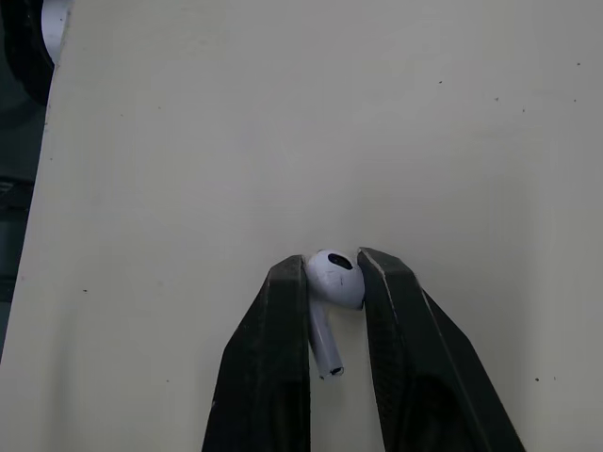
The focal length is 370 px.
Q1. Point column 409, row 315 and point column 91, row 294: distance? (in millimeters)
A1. I get 103 mm.

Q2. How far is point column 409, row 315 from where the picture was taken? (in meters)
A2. I'd say 0.069 m.

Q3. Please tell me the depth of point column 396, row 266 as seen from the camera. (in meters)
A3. Looks like 0.081 m.

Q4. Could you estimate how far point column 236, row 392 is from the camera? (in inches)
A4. 2.4 in, roughly.

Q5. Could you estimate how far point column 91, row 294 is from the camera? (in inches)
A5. I'd estimate 4.7 in.

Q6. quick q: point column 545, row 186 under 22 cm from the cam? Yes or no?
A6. Yes

